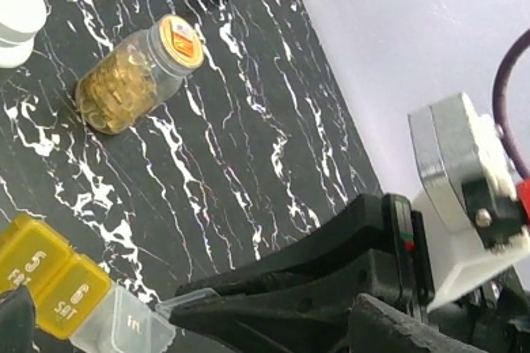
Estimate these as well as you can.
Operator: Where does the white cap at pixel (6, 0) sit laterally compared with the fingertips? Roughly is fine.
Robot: 9cm left.
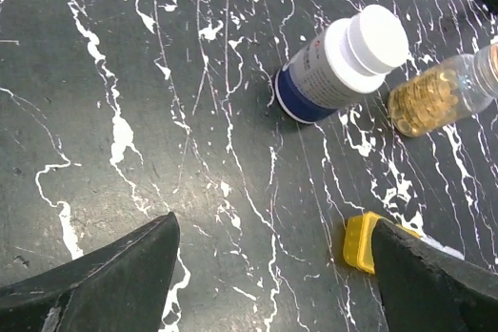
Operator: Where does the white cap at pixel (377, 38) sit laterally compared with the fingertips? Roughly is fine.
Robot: 6cm right.
